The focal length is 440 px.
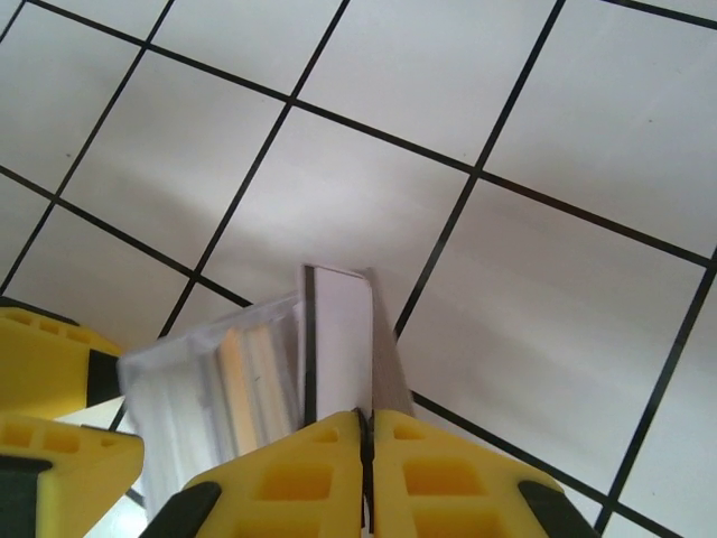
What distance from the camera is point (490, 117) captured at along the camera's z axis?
0.658 feet

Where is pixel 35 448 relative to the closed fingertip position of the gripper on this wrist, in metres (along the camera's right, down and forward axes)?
(-0.094, 0.016, 0.032)

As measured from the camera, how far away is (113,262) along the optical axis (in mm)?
225

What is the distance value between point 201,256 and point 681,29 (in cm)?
24.0

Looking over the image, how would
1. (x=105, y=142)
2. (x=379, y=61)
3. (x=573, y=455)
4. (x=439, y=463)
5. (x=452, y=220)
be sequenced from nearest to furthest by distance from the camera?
(x=439, y=463)
(x=573, y=455)
(x=452, y=220)
(x=379, y=61)
(x=105, y=142)

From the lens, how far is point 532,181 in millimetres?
192

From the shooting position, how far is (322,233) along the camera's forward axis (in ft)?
0.676

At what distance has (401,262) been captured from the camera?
196mm

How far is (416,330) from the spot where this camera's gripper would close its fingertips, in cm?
9.9

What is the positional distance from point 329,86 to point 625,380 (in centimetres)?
18.6

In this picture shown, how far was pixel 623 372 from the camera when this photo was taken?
0.171 meters

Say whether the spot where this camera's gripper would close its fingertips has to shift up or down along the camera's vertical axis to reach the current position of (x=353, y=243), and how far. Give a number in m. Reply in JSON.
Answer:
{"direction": "up", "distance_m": 0.048}

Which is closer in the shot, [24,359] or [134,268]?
[24,359]

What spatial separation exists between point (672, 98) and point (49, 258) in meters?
0.309

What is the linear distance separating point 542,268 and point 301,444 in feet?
0.468

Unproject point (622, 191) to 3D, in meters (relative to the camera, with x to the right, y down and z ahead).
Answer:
(0.110, -0.035, 0.183)

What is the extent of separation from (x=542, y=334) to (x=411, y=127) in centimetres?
11.0

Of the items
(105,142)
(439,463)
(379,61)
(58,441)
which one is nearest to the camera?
(439,463)

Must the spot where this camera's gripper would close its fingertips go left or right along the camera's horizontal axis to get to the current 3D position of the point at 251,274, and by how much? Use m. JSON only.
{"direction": "left", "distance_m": 0.052}

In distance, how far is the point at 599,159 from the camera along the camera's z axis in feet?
0.616

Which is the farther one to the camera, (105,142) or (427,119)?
(105,142)

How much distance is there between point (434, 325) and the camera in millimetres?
188

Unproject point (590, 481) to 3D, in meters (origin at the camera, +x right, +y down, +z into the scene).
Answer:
(0.088, 0.079, 0.166)

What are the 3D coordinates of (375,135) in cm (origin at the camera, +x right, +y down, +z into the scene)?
(0.8, -6.6, 21.0)

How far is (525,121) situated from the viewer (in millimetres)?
197

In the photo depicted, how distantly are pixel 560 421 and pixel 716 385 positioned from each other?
58 mm
